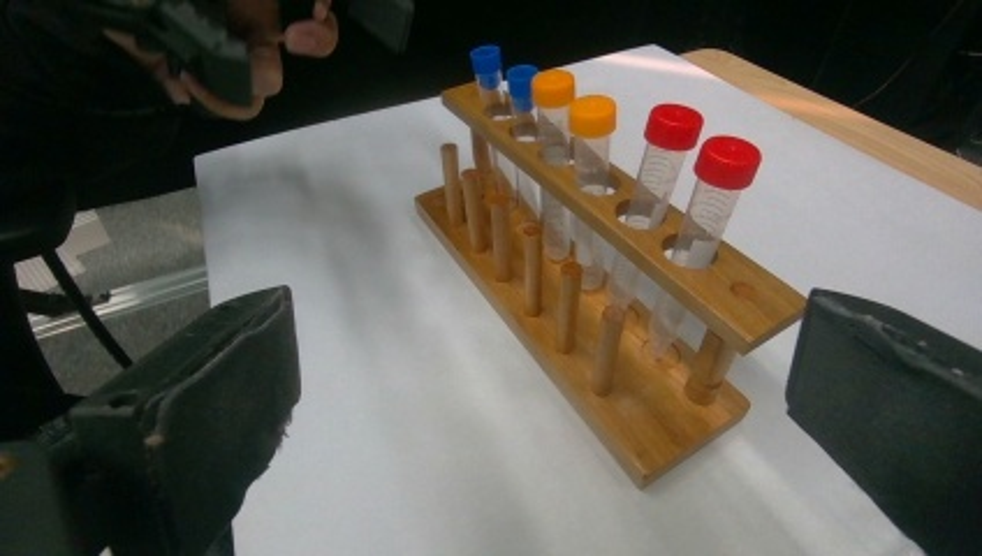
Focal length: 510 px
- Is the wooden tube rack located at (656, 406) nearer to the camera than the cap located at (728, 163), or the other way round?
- The cap.
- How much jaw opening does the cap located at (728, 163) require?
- About 2.0 centimetres.
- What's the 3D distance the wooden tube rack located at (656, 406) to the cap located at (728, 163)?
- About 11.9 centimetres.
